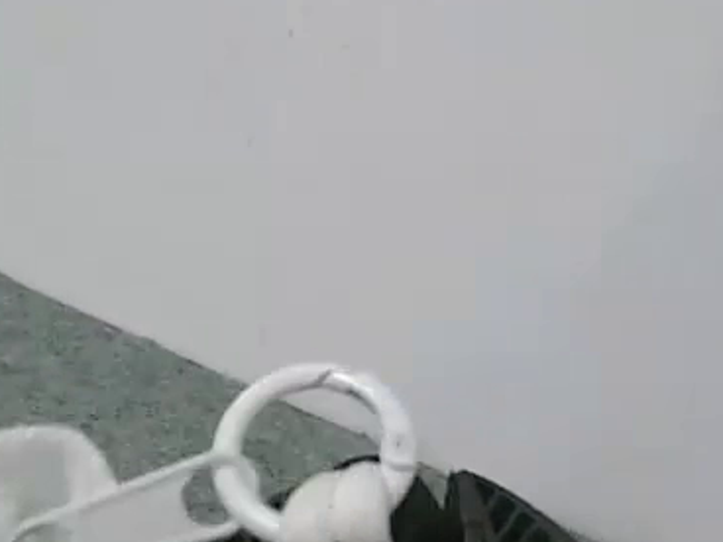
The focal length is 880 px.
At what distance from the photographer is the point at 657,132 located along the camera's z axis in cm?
34.5

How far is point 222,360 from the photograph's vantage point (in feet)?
1.498

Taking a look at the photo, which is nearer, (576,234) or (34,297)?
(576,234)

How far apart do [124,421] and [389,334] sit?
0.424 feet

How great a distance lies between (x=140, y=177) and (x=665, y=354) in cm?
25.3

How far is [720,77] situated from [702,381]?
0.133m

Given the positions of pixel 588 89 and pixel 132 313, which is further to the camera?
pixel 132 313

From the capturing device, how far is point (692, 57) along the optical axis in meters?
0.332

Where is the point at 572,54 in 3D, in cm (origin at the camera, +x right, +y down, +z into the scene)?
(8.2, -8.5, 34.4)

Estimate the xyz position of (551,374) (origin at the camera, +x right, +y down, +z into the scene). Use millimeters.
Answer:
(87, 47, 398)

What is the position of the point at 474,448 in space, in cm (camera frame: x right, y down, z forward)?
(5.5, 8.7, 42.5)

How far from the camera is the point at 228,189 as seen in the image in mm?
412

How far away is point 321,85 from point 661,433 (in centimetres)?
21.7

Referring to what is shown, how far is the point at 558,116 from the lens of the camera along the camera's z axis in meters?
0.354

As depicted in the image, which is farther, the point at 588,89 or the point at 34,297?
the point at 34,297

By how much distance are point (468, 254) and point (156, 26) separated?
163mm

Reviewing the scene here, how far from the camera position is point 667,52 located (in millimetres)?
334

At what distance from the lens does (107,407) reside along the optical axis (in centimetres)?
42.9

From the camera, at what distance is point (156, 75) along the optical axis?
40.2 centimetres

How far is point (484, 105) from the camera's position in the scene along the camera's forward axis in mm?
362

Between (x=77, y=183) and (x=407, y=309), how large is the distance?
0.169m
